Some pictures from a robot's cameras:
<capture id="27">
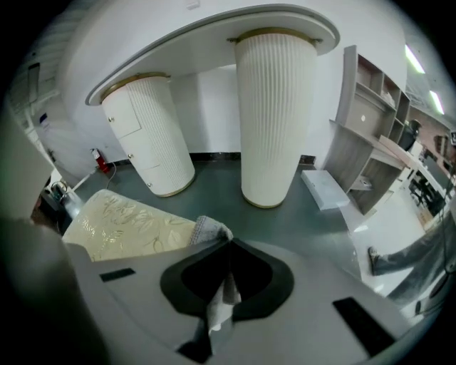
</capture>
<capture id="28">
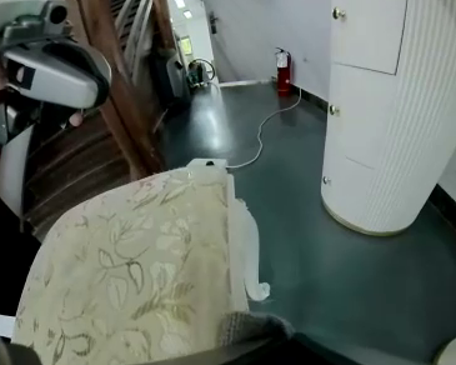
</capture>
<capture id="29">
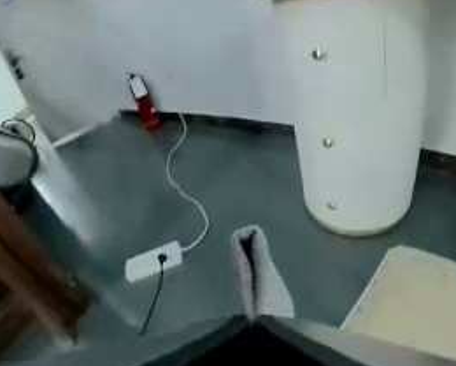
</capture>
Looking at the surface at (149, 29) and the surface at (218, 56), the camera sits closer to the surface at (218, 56).
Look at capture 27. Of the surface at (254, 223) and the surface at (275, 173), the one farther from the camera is the surface at (254, 223).
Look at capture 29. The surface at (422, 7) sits 16.5 inches from the camera.
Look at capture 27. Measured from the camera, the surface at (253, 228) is 20.5 inches away.
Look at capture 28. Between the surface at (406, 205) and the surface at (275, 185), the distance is 21.3 inches.
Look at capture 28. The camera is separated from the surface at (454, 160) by 15.7 inches.
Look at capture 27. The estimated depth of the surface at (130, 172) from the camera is 42.8 inches.
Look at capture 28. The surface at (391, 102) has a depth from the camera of 11.7 inches.
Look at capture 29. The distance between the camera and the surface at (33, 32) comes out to 88.4 inches.
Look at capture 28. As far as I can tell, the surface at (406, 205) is 15.1 inches from the camera.
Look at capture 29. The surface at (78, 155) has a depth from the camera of 91.6 inches.
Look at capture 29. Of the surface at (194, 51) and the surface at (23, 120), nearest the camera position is the surface at (194, 51).
